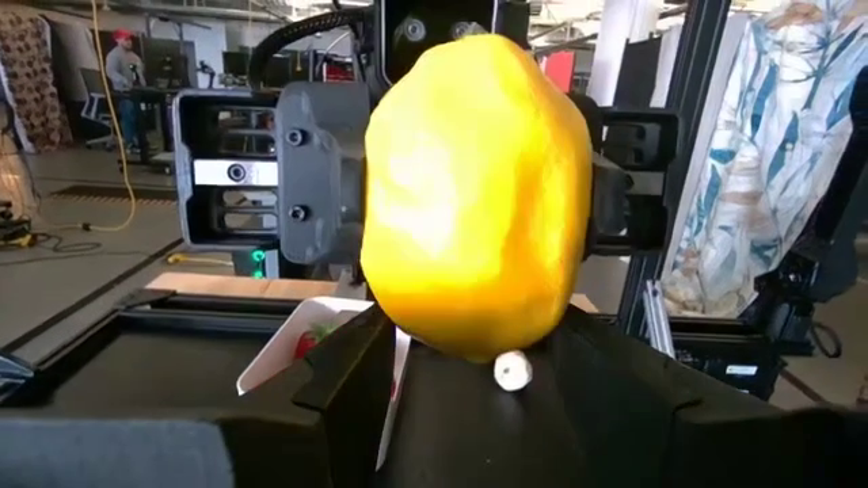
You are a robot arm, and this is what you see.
the move, not forward, that aims the claw at the lemon at (474, 190)?
Left: 0.3cm; up: 3.8cm
Tell me the distance between the camera and the lemon at (474, 190).
8.1cm
